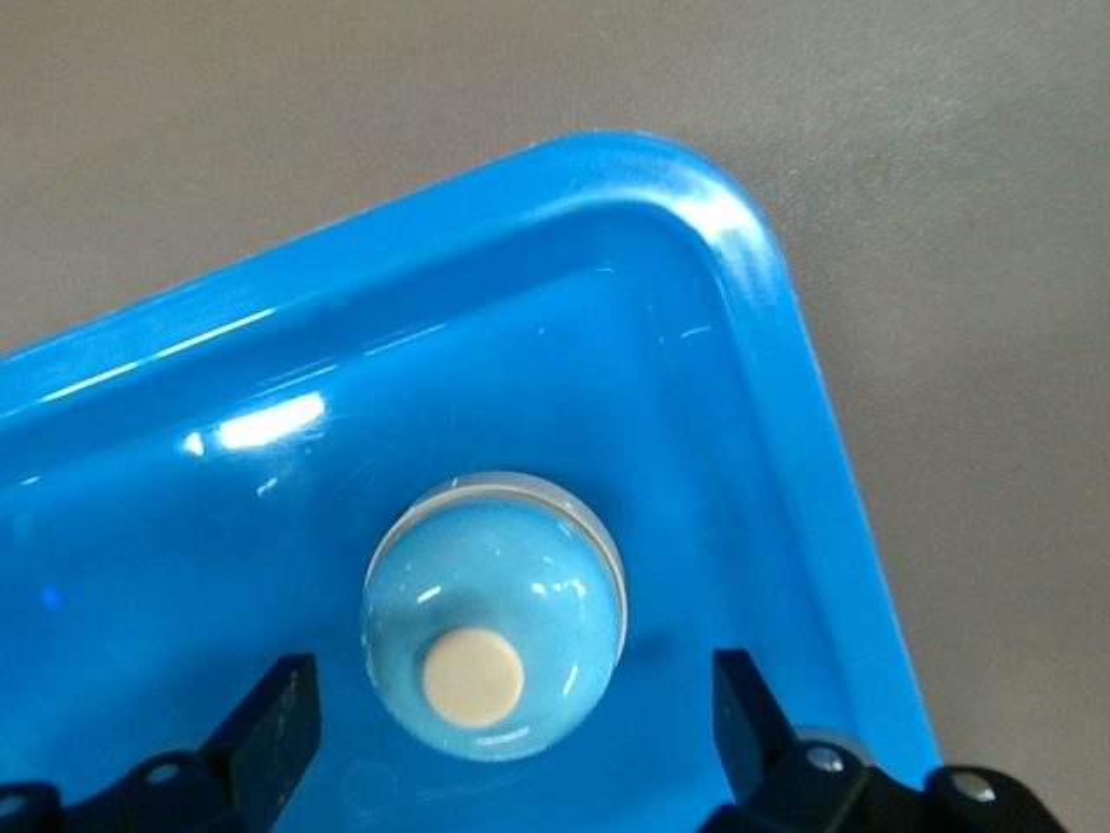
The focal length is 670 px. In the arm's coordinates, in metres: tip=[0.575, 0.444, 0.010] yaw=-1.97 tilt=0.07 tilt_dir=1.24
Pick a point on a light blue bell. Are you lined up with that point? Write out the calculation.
Light blue bell: at (496, 616)
Spot straight below the gripper: (515, 663)
Error right in the image ≈ 0.001 m
Error up in the image ≈ 0.024 m
Image right, in the arm's axes = (cos(yaw), sin(yaw)) = (cos(-1.97), sin(-1.97)) = (-0.389, -0.921)
Image up, in the arm's axes = (-sin(yaw), cos(yaw)) = (0.921, -0.389)
Move = error right × image right + error up × image up = 0.001 × (-0.389, -0.921) + 0.024 × (0.921, -0.389) = (0.022, -0.010) m
New position = tip + move = (0.575, 0.444) + (0.022, -0.010) = (0.597, 0.434) m
Distance to move = √(0.022² + (-0.010)²) = 0.024 m
Lined up (within 0.02 m)? 0.024 ≥ 0.02, so no
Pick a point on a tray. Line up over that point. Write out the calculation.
Tray: at (763, 295)
Spot straight below the gripper: (515, 663)
Error right in the image ≈ 0.053 m
Error up in the image ≈ 0.086 m
Image right, in the arm's axes = (cos(yaw), sin(yaw)) = (cos(-1.97), sin(-1.97)) = (-0.389, -0.921)
Image up, in the arm's axes = (-sin(yaw), cos(yaw)) = (0.921, -0.389)
Move = error right × image right + error up × image up = 0.053 × (-0.389, -0.921) + 0.086 × (0.921, -0.389) = (0.059, -0.082) m
New position = tip + move = (0.575, 0.444) + (0.059, -0.082) = (0.634, 0.362) m
Distance to move = √(0.059² + (-0.082)²) = 0.101 m
Already lined up (within 0.02 m)? 0.101 ≥ 0.02, so no
